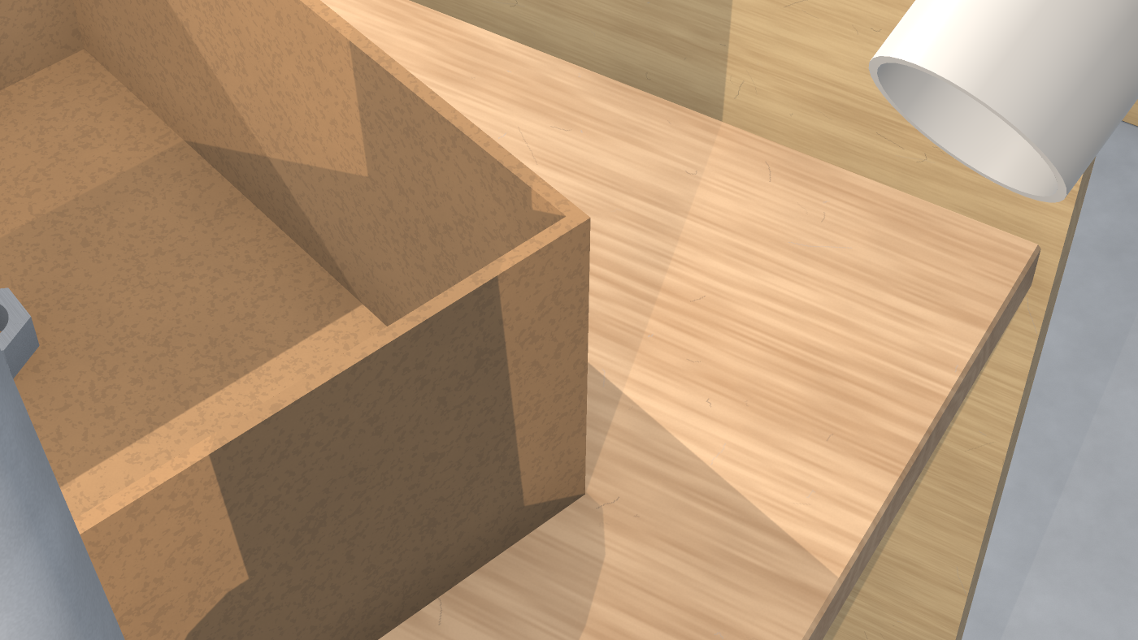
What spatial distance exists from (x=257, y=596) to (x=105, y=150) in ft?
1.148

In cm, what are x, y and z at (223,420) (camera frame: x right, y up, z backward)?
(-15.4, -4.5, -88.5)

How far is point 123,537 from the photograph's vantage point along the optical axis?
0.656 metres

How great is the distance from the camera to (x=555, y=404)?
2.623 ft

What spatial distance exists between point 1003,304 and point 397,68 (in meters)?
0.325

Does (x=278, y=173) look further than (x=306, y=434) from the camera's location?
Yes

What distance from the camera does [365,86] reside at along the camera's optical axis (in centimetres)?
81.4

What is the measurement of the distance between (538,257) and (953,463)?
17.82 inches

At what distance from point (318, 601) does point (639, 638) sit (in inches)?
5.39

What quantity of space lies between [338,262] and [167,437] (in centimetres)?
11.7

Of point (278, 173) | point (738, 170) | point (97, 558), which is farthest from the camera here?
point (738, 170)

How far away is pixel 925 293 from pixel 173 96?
1.252ft

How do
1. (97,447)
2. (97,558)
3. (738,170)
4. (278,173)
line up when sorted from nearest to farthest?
(97,558)
(97,447)
(278,173)
(738,170)

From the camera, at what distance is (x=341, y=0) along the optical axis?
1.088m

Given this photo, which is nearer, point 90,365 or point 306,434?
point 306,434

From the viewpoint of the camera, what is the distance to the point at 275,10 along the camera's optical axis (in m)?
0.845

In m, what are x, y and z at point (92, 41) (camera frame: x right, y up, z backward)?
(-0.249, 0.146, -1.039)

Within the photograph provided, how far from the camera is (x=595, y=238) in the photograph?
96.7 centimetres

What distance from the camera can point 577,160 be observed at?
1.004 meters

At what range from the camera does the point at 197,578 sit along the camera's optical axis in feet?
2.291

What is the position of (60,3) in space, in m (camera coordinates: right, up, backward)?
(-0.263, 0.163, -1.026)

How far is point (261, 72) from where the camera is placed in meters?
0.889
